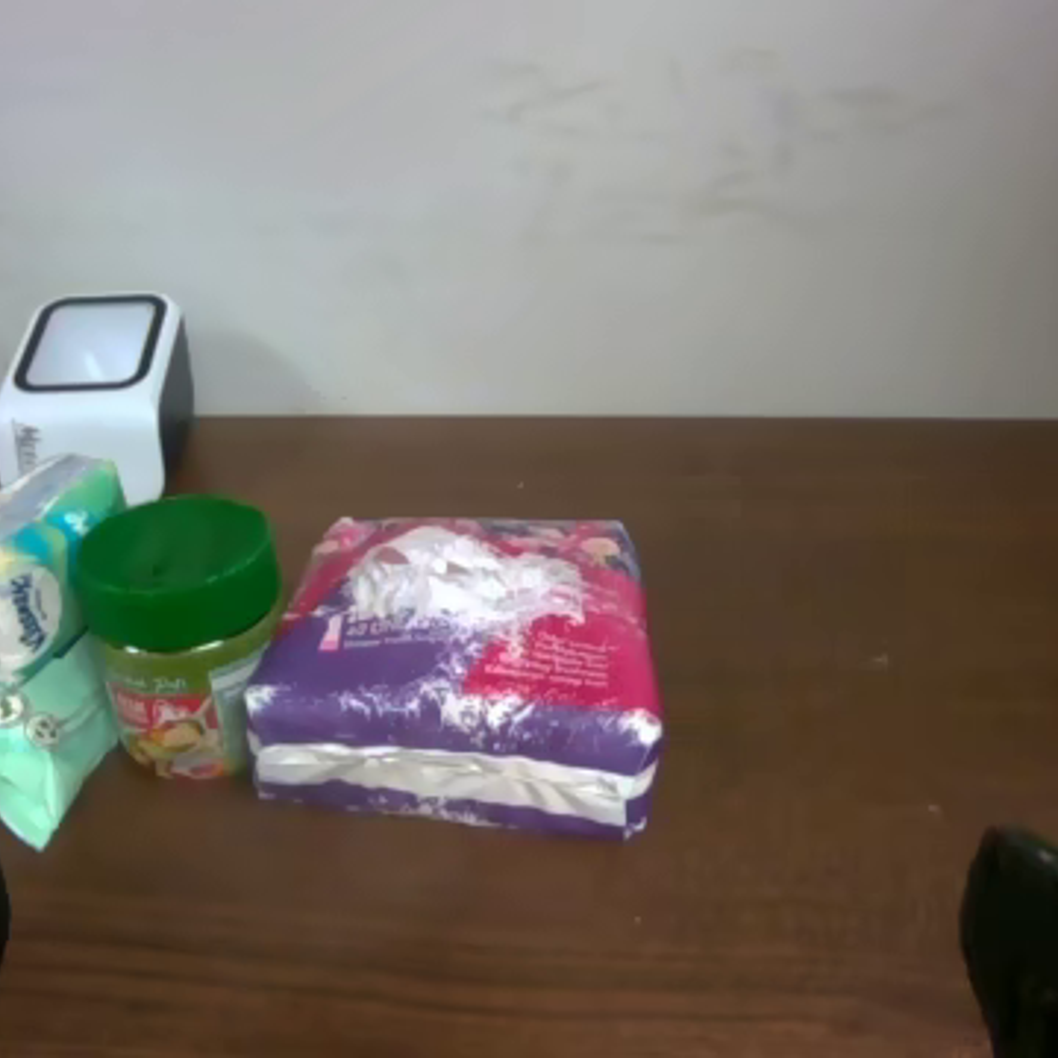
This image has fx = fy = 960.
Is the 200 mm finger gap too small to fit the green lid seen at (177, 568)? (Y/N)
N.
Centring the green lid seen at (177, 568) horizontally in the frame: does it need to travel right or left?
Right.
